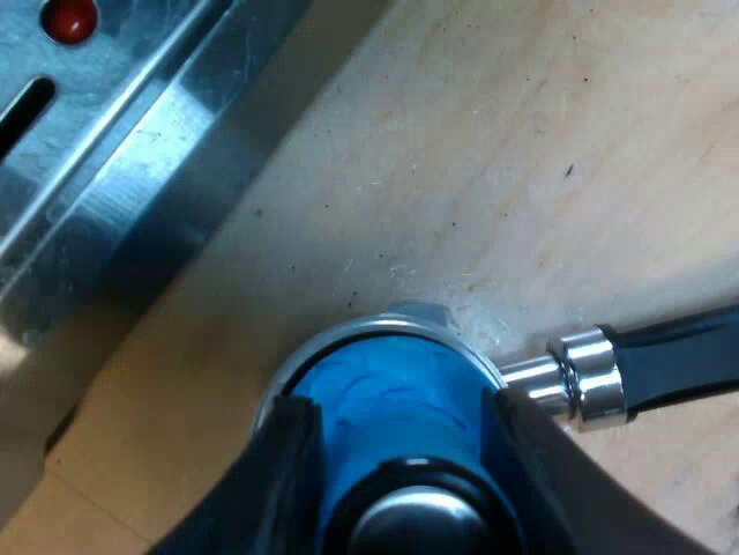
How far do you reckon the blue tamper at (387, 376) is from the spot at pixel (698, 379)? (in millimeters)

86 millimetres

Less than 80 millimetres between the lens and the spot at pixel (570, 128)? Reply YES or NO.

NO

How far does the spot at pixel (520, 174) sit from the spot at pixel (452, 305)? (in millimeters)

43 millimetres

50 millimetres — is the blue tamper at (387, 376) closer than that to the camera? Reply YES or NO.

NO

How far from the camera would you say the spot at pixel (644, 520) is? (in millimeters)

78 millimetres

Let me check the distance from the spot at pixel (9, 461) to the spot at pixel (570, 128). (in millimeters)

165 millimetres

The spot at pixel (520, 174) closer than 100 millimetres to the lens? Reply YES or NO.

NO

